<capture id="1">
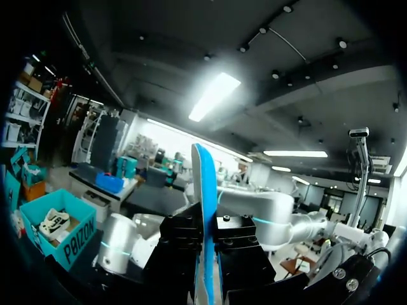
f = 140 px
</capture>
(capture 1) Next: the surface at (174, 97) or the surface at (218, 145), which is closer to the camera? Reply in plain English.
Comparing the surface at (174, 97) and the surface at (218, 145), the smaller distance from the camera belongs to the surface at (174, 97).

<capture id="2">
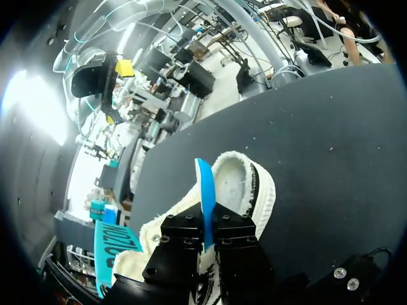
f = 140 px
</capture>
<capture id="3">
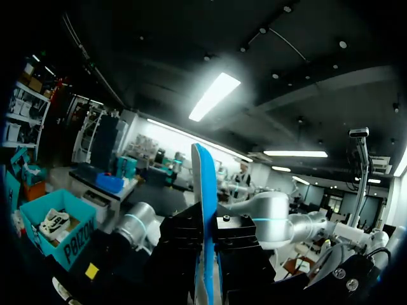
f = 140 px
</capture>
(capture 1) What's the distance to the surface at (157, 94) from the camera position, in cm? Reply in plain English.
The distance between the lens and the surface at (157, 94) is 363 centimeters.

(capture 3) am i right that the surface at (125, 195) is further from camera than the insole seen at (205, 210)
yep

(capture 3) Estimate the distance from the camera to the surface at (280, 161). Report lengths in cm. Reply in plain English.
The surface at (280, 161) sits 542 centimeters from the camera.

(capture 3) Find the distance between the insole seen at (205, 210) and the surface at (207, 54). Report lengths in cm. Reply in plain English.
In the real scene, the insole seen at (205, 210) and the surface at (207, 54) are separated by 254 centimeters, point to point.

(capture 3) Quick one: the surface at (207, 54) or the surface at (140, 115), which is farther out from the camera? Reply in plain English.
From the camera's viewpoint, the farther of the surface at (140, 115) and the surface at (207, 54) is the surface at (140, 115).

